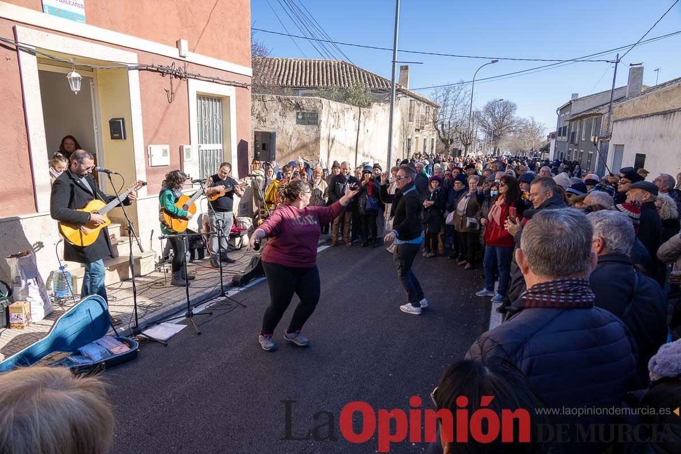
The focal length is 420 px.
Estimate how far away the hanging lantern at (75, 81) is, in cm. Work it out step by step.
Edge pixels: (71, 70), (79, 92)
True size ≈ 32.9 cm
Size in pixels = √((79 − 71)² + (92 − 70)²) = 23 px
Depth = focal length × true size / size in pixels = 420 × 32.9 / 23 = 600.8 cm
